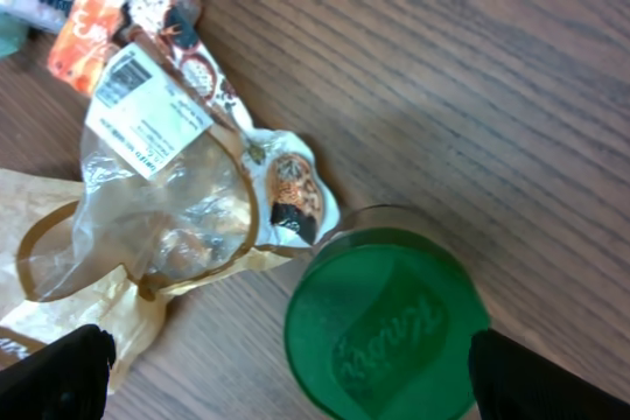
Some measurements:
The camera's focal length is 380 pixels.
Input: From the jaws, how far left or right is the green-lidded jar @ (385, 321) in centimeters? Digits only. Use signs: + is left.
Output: -2.7
